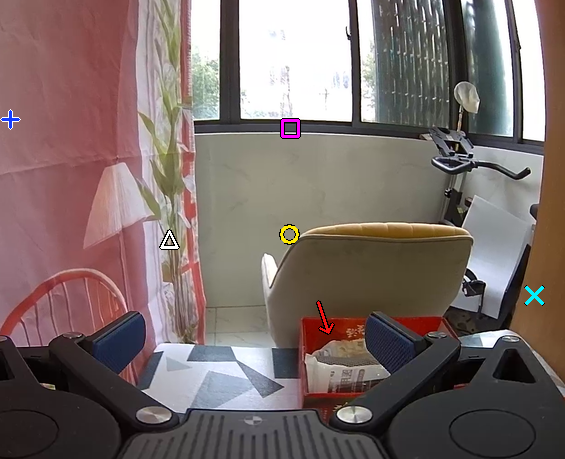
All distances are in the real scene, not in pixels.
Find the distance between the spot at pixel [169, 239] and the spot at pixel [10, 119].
About 0.586 meters.
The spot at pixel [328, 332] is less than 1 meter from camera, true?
Yes.
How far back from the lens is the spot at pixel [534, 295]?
About 0.755 meters.
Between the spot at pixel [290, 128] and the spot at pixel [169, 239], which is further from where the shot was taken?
The spot at pixel [290, 128].
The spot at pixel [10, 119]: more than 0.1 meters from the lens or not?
Yes.
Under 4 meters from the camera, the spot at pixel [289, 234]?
Yes.
